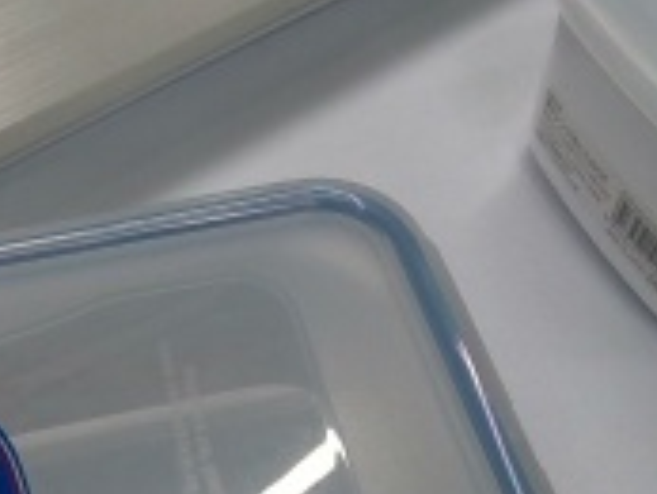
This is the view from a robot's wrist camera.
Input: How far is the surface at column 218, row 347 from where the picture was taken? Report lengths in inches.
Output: approx. 8.6 inches
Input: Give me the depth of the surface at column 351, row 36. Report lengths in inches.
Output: approx. 12.2 inches
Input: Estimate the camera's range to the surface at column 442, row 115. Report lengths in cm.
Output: approx. 28.3 centimeters
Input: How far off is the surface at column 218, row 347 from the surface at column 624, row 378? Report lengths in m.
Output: approx. 0.108 meters
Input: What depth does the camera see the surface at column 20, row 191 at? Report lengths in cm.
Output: approx. 25.2 centimeters
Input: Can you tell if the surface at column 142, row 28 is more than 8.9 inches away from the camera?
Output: yes
